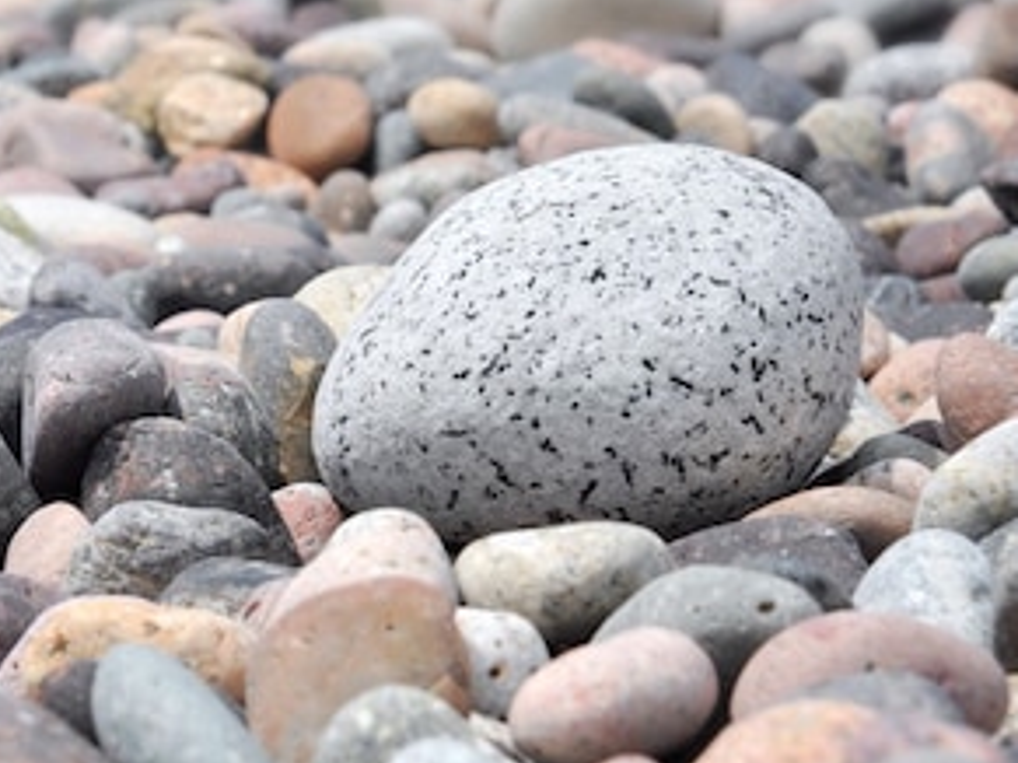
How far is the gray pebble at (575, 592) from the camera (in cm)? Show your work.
Endpoints: (458, 591), (670, 561)
True size ≈ 4.4 cm
Size in pixels = √((670 − 458)² + (591 − 561)²) = 214 px
Focal length ≈ 5490 px
Depth = focal length × true size / size in pixels = 5490 × 4.4 / 214 = 112.9 cm
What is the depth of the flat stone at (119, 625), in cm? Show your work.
Endpoints: (18, 641), (249, 653)
True size ≈ 4.7 cm
Size in pixels = √((249 − 18)² + (653 − 641)²) = 231 px
Depth = focal length × true size / size in pixels = 5490 × 4.7 / 231 = 111.7 cm
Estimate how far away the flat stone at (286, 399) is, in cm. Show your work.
Endpoints: (310, 308), (285, 480)
True size ≈ 3.9 cm
Size in pixels = √((310 − 285)² + (480 − 308)²) = 174 px
Depth = focal length × true size / size in pixels = 5490 × 3.9 / 174 = 123.1 cm
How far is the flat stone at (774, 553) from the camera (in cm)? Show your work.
Endpoints: (675, 542), (852, 596)
True size ≈ 3.9 cm
Size in pixels = √((852 − 675)² + (596 − 542)²) = 185 px
Depth = focal length × true size / size in pixels = 5490 × 3.9 / 185 = 115.7 cm
